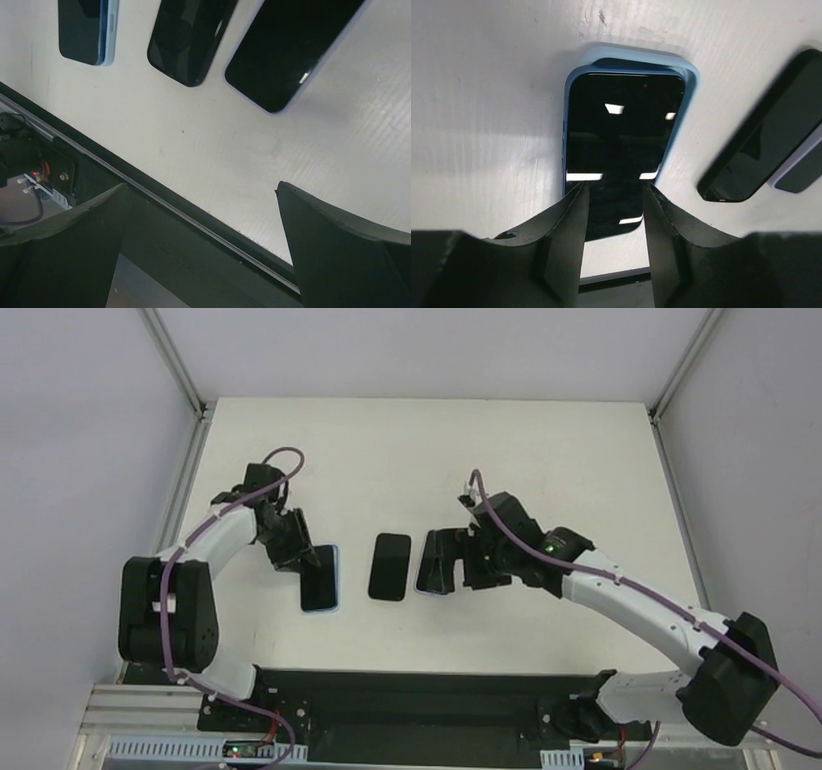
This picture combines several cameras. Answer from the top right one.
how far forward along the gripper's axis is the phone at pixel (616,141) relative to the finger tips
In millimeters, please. 24
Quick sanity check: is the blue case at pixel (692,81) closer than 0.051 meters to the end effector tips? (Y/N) N
